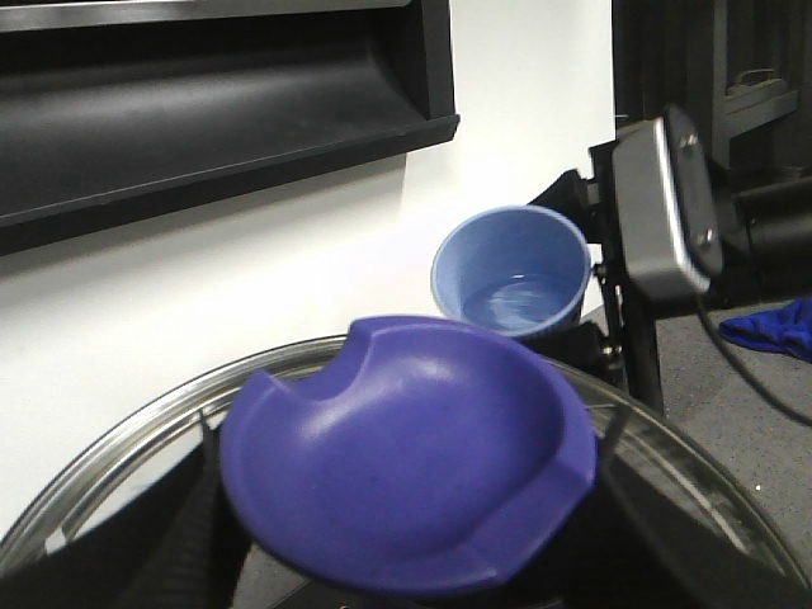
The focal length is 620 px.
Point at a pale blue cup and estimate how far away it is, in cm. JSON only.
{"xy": [511, 267], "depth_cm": 35.6}
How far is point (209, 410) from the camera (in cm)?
17.5
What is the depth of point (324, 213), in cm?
57.5
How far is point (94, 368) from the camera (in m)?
0.457
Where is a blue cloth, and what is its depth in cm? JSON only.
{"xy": [782, 330], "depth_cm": 73.5}
